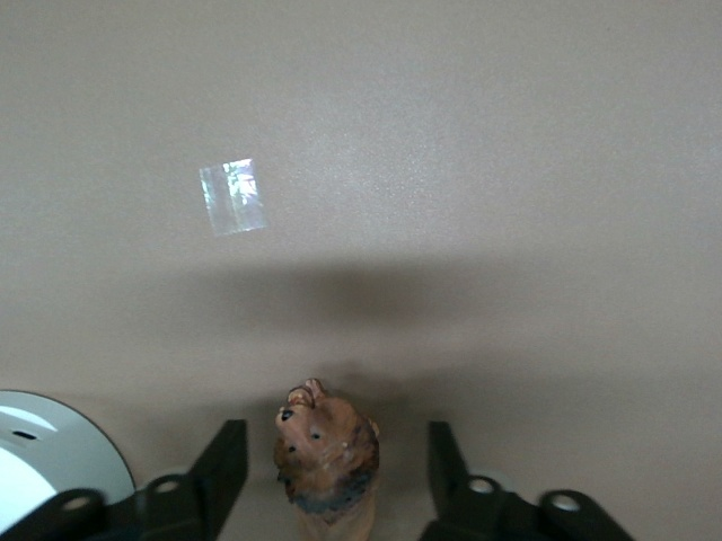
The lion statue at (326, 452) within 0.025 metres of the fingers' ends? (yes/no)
no
